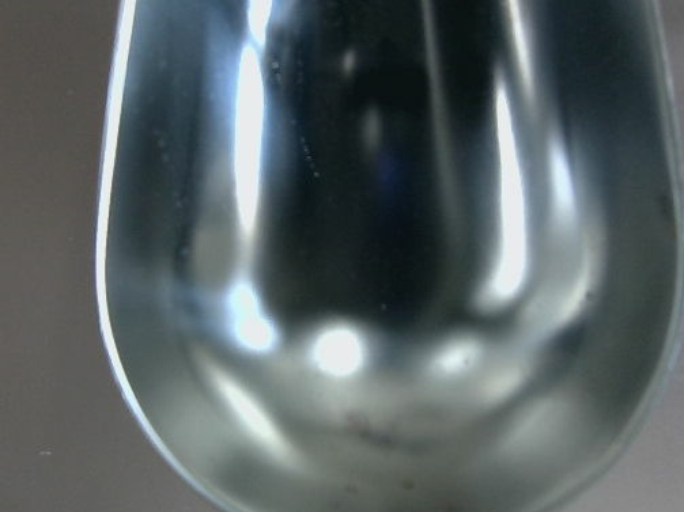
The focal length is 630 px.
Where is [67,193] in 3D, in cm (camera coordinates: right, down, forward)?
(-14.6, -3.3, 33.2)

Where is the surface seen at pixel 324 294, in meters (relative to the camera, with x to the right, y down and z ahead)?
(-0.005, 0.011, 0.175)

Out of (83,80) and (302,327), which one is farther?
(83,80)

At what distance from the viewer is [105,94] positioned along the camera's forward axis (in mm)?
318

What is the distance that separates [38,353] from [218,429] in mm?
251

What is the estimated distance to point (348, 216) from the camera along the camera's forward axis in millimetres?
179

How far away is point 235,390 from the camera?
162mm

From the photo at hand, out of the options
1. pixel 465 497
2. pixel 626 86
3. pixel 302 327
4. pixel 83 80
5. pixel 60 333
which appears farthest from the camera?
pixel 60 333

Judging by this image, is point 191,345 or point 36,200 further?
point 36,200

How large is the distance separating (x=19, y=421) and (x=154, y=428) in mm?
271

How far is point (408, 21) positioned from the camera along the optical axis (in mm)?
182

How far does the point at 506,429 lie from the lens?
16.1cm

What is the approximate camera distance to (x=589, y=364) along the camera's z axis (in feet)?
0.565

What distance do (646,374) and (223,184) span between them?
128 mm

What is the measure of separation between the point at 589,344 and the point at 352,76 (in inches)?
3.96

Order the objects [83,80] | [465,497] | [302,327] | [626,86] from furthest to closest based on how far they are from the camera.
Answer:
[83,80] → [626,86] → [302,327] → [465,497]

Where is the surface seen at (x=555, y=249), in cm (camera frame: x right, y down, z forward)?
(6.1, -0.2, 18.0)

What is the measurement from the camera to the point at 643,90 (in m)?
0.198

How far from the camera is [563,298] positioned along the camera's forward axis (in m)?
0.177

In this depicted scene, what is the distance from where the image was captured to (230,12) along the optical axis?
17.4 cm

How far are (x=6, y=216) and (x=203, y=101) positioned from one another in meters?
0.212

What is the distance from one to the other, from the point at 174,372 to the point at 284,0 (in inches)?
4.19

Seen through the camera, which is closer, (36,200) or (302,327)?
(302,327)
